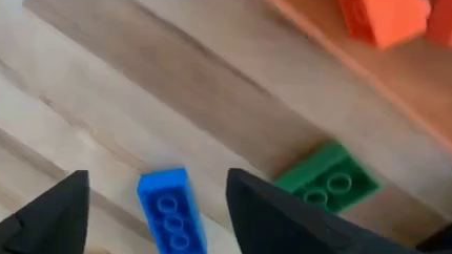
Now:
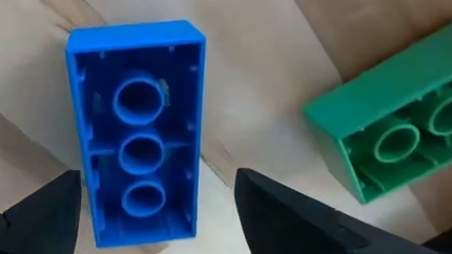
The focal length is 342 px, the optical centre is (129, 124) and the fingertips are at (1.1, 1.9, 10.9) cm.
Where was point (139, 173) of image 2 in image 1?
[173, 229]
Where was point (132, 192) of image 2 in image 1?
[174, 239]
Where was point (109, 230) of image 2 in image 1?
out of view
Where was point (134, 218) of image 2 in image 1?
[177, 250]
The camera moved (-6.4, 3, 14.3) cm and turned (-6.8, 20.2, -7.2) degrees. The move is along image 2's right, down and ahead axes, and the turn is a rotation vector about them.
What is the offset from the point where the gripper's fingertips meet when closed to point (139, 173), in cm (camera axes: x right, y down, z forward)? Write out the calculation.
Match in image 1: (173, 229)
Lens distortion: small
With the camera's turn undone = (173, 229) rotated by (6.8, -20.2, 7.2) degrees = (40, 185)
Parallax in x = 40 − 139 = -99 px
Pixels from centre = 40 − 129 = -89 px
Depth = (focal length × move right − pixels from centre × move ahead) / parallax = (342 × (-6.4) − (-89) × 14.3) / (-99) = (-2188.8 − (-1272.7)) / (-99) = -916.1 / (-99) = 9.3 cm
Right of the camera = (x − centre x) × depth / focal length = (139 − 129) × 9.3 / 342 = 0.3 cm
Down from the camera = (y − centre y) × depth / focal length = (173 − 124) × 9.3 / 342 = 1.3 cm
Offset = (right, down, depth) − fingertips = (0.3, 1.3, 9.3) − (1.1, 1.9, 10.9) = (-0.8, -0.6, -1.6) cm
Between the fingers? maybe
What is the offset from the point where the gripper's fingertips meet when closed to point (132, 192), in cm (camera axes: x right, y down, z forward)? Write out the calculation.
Match in image 1: (174, 239)
Lens distortion: small
With the camera's turn undone = (174, 239) rotated by (6.8, -20.2, 7.2) degrees = (40, 194)
Parallax in x = 40 − 132 = -92 px
Pixels from centre = 40 − 129 = -89 px
Depth = (focal length × move right − pixels from centre × move ahead) / parallax = (342 × (-6.4) − (-89) × 14.3) / (-92) = (-2188.8 − (-1272.7)) / (-92) = -916.1 / (-92) = 10.0 cm
Right of the camera = (x − centre x) × depth / focal length = (132 − 129) × 10.0 / 342 = 0.1 cm
Down from the camera = (y − centre y) × depth / focal length = (192 − 124) × 10.0 / 342 = 2.0 cm
Offset = (right, down, depth) − fingertips = (0.1, 2.0, 10.0) − (1.1, 1.9, 10.9) = (-1.0, 0.1, -0.9) cm
Between the fingers? yes
